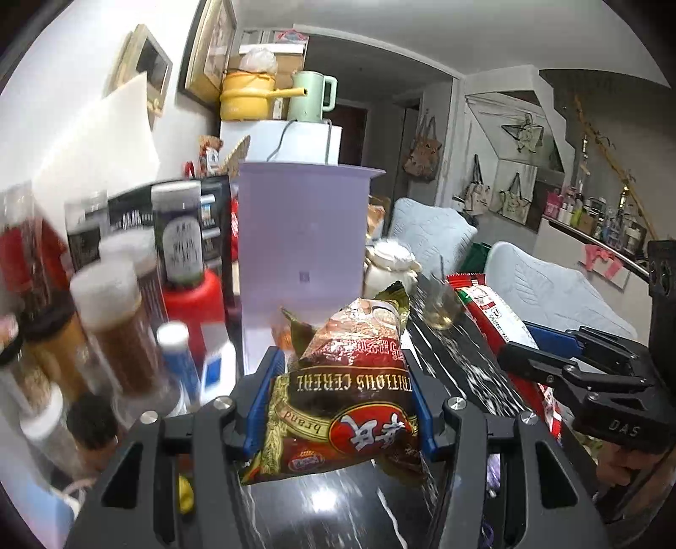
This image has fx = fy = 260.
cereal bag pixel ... [346, 393]
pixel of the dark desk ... [456, 362]
